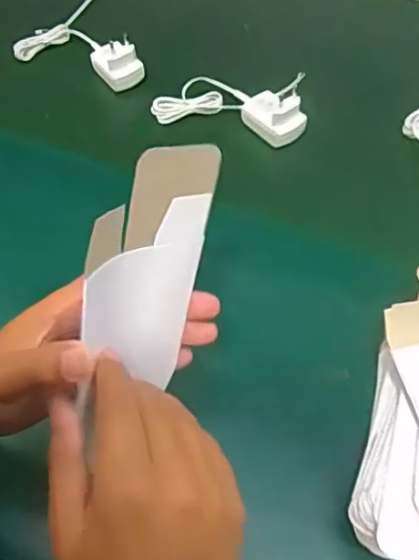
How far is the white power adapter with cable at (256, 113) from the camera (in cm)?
62.1
